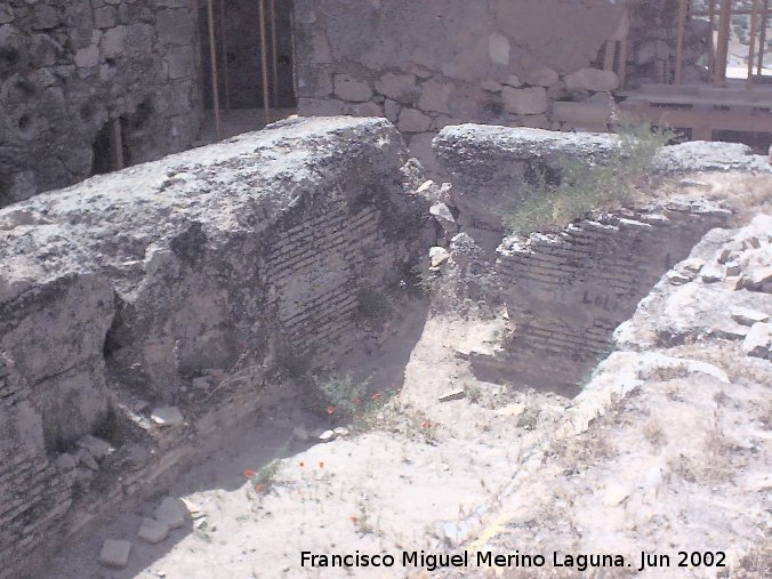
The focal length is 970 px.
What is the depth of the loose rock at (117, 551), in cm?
412.1
